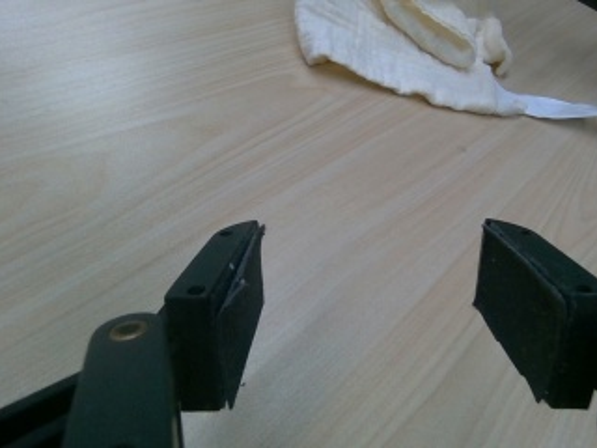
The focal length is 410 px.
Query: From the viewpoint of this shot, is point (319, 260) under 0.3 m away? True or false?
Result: true
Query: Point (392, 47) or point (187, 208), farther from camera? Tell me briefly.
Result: I think point (392, 47).
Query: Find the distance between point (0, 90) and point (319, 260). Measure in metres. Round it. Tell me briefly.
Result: Straight line: 0.18 m.
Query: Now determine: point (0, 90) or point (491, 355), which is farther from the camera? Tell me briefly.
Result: Point (0, 90), I'd say.
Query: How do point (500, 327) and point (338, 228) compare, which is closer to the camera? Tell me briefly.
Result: Point (500, 327) is nearer.
